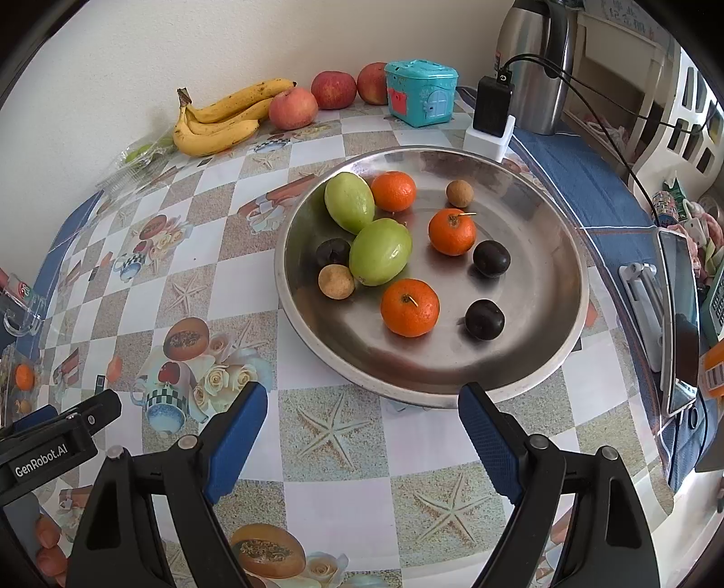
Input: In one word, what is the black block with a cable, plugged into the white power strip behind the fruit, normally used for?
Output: Charging
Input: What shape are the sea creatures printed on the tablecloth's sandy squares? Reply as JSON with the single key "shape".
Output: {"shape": "star"}
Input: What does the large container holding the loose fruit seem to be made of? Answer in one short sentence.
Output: It seems to be made of shiny metal, such as stainless steel.
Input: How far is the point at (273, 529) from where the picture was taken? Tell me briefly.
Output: Roughly 5.1 in from the viewpoint.
